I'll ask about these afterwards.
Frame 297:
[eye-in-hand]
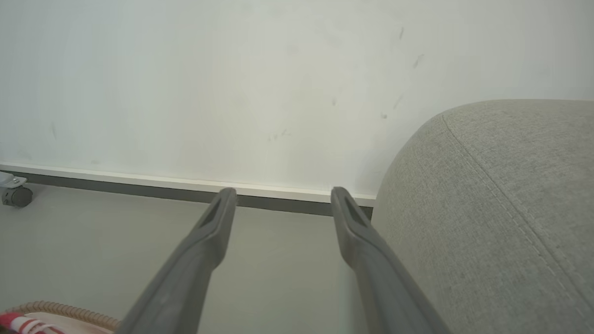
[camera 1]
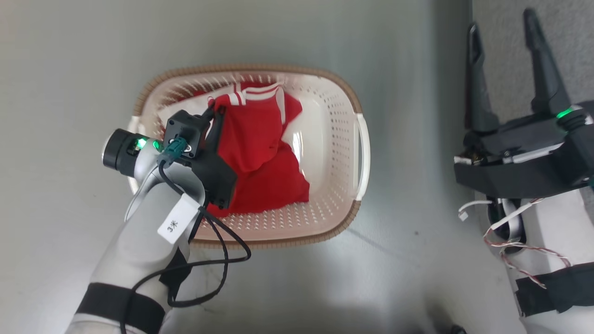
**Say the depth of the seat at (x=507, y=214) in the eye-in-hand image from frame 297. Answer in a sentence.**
The camera is 0.146 m from the seat at (x=507, y=214) in the eye-in-hand image from frame 297.

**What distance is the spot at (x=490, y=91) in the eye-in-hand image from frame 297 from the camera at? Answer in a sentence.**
I'd estimate 0.382 m.

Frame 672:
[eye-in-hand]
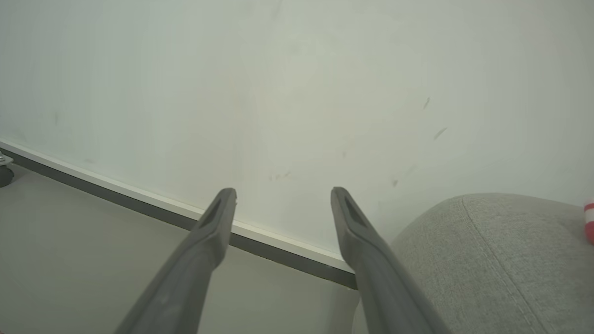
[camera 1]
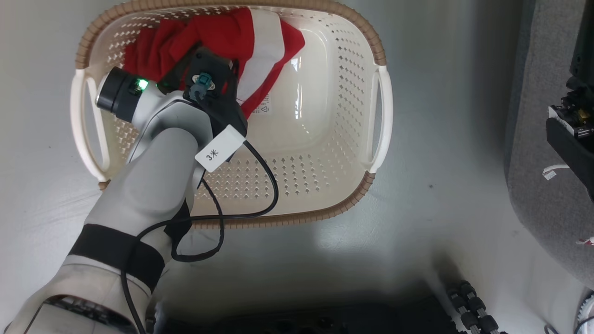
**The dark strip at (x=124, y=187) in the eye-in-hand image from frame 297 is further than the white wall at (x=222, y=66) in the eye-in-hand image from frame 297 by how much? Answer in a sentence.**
The dark strip at (x=124, y=187) in the eye-in-hand image from frame 297 is 0.201 m farther back.

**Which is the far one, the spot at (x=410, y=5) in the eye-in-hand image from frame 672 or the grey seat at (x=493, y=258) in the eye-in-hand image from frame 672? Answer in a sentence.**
I'd go with the spot at (x=410, y=5) in the eye-in-hand image from frame 672.

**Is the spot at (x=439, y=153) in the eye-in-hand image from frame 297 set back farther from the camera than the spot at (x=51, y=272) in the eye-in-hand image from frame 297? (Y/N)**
N

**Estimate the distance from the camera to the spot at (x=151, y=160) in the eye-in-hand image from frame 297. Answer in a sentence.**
The camera is 0.569 m from the spot at (x=151, y=160) in the eye-in-hand image from frame 297.

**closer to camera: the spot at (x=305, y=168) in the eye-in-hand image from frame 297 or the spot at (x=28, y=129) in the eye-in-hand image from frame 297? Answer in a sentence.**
The spot at (x=305, y=168) in the eye-in-hand image from frame 297 is nearer.

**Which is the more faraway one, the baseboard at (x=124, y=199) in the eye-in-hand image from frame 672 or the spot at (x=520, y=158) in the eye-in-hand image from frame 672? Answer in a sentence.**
It would be the baseboard at (x=124, y=199) in the eye-in-hand image from frame 672.

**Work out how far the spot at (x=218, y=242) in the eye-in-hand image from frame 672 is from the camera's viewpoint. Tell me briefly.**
About 0.087 m.

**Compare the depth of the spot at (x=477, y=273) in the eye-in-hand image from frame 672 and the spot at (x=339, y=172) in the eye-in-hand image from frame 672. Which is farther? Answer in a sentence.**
The spot at (x=339, y=172) in the eye-in-hand image from frame 672 is deeper.

